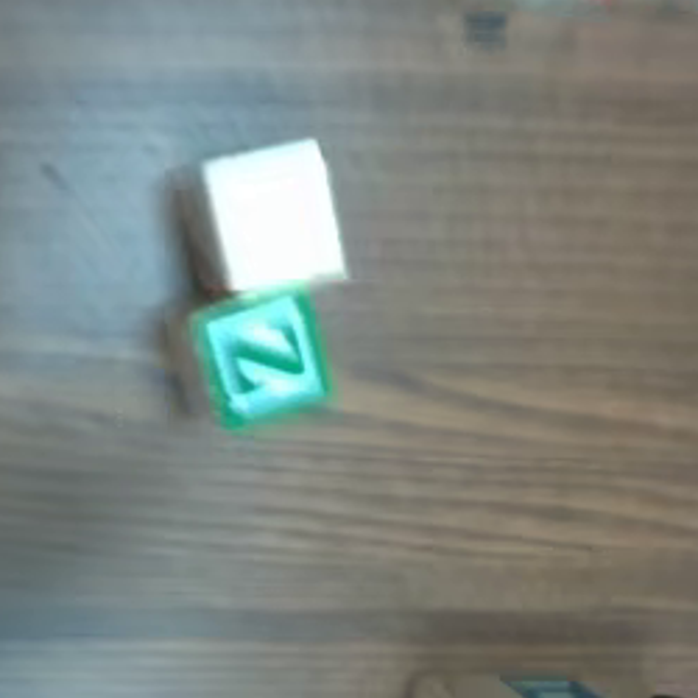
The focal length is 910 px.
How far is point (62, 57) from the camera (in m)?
0.225
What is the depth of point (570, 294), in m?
0.283
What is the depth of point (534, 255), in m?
0.277
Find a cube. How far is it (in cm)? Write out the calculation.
Pixel: (258, 339)
Edges: (199, 374), (319, 344)
Size in pixels = sqrt((319 - 199)^2 + (374 - 344)^2) = 124 px
True size ≈ 3.0 cm
Distance from the camera = focal length * true size / size in pixels = 910 * 3.0 / 124 = 22.0 cm
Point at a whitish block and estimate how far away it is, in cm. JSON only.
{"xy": [263, 199], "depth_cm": 21.6}
